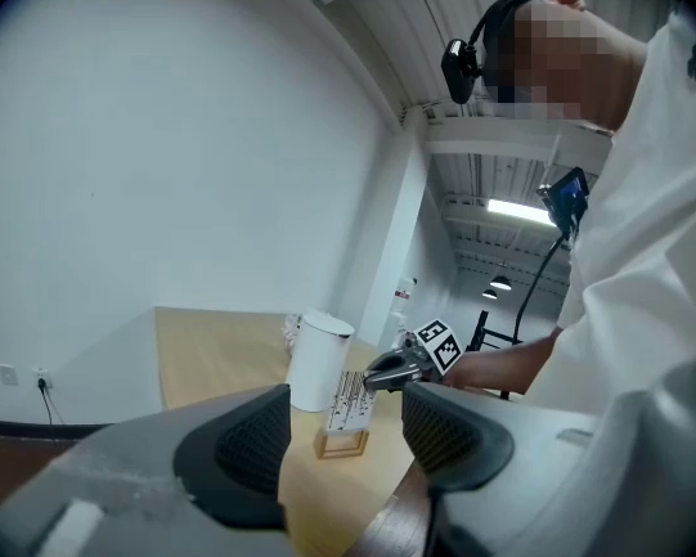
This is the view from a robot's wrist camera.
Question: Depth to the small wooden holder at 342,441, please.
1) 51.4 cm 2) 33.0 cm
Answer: 2) 33.0 cm

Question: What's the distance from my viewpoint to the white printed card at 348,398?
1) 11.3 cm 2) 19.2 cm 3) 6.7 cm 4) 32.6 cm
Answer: 4) 32.6 cm

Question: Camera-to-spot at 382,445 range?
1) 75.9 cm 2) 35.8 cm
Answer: 2) 35.8 cm

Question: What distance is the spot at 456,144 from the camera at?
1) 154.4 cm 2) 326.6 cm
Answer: 1) 154.4 cm

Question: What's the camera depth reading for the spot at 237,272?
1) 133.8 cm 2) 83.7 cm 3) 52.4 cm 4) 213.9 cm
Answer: 2) 83.7 cm

